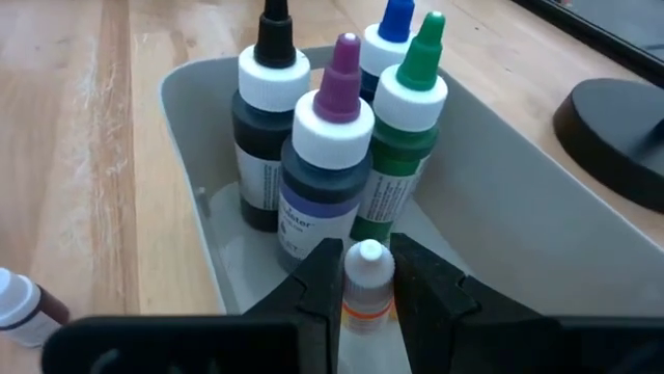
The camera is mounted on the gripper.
### Can you tell how far the small white-capped bottle @ (368, 279) is from the camera?
A) 0.092 m B) 0.049 m
A) 0.092 m

### How far does the tray @ (198, 156) lie from the point of view of this shot?
A) 0.175 m B) 0.083 m
A) 0.175 m

### Compute the depth of the point at (352, 145) in camera coordinates.
A) 0.114 m B) 0.212 m C) 0.061 m D) 0.396 m
A) 0.114 m

### What's the length of the vector from the small white-capped bottle @ (368, 279) to the tray @ (198, 156)?
A) 0.123 m B) 0.080 m C) 0.188 m
A) 0.123 m

### Relative to the point at (281, 308), how far back does the point at (326, 191) sit?
A) 0.231 m B) 0.449 m C) 0.061 m D) 0.119 m
C) 0.061 m

### Find out if the point at (483, 35) is farther than 0.2 m from the camera
A) Yes B) No
A) Yes

